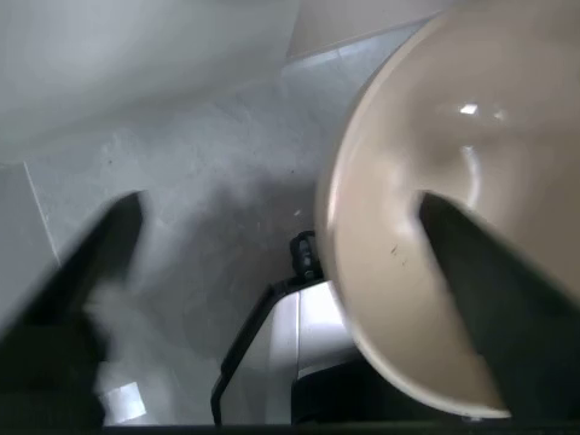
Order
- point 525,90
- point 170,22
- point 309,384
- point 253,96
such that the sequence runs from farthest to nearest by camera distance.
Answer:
point 253,96, point 309,384, point 170,22, point 525,90

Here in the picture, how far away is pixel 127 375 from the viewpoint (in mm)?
641

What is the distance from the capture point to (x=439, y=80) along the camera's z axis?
17.4 centimetres

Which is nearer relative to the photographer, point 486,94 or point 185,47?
point 486,94

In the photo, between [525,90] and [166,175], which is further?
[166,175]

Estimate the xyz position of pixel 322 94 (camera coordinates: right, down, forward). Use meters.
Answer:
(0.050, -0.198, 0.644)

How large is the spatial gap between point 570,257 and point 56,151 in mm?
616

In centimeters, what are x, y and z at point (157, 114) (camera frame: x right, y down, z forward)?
(-19.3, -15.0, 55.5)

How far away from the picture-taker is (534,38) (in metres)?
0.160

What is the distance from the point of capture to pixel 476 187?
0.205 m

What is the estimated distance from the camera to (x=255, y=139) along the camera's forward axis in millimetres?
629

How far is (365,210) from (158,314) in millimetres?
531

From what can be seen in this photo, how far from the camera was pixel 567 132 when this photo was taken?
0.611 feet

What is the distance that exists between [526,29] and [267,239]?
1.682 ft

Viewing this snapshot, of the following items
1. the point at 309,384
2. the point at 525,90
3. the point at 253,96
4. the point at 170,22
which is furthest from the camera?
the point at 253,96

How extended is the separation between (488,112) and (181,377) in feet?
2.056

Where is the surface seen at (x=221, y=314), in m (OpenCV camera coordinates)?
(-0.115, 0.163, 0.645)

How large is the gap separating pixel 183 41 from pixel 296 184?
34.0 centimetres

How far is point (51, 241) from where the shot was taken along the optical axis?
1.913ft

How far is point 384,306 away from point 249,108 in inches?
19.58

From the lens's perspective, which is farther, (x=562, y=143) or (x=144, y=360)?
(x=144, y=360)

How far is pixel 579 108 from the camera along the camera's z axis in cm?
17.8

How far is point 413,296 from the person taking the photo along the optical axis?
0.655ft
